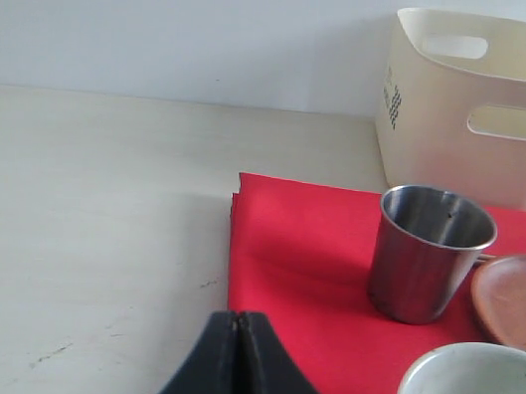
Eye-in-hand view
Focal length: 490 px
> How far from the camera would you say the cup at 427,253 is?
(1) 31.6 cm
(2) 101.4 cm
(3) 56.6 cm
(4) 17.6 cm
(1) 31.6 cm
